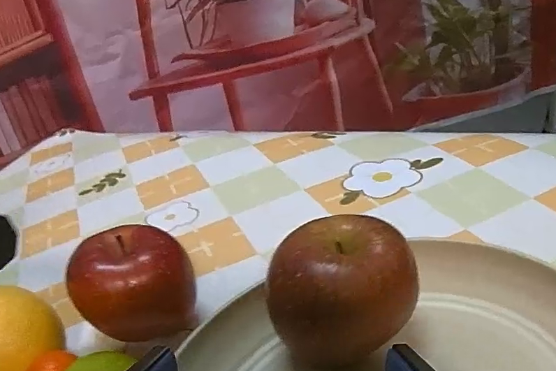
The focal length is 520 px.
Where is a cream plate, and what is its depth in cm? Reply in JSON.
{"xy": [550, 325], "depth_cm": 20.3}
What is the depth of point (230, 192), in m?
0.394
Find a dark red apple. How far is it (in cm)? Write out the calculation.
Pixel: (342, 290)
Endpoints: (266, 303), (419, 279)
Apparent size = √((419 - 266)² + (303 - 279)²) = 155 px
Physical size ≈ 6.3 cm
Depth = focal length × physical size / apparent size = 520 × 6.3 / 155 = 21.1 cm
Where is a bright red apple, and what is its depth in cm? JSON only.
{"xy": [129, 281], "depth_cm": 23.8}
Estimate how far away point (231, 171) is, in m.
0.422
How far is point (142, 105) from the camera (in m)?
0.855
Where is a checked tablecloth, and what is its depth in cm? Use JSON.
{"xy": [515, 178], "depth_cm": 32.7}
